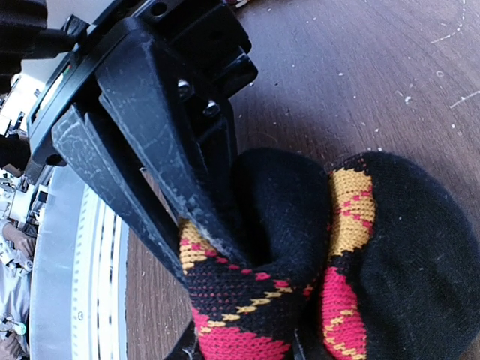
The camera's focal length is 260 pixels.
* **sideways and up-down gripper shift to the argyle sock seen at (400, 296) (millimetres):** 44 to the right, 32 up
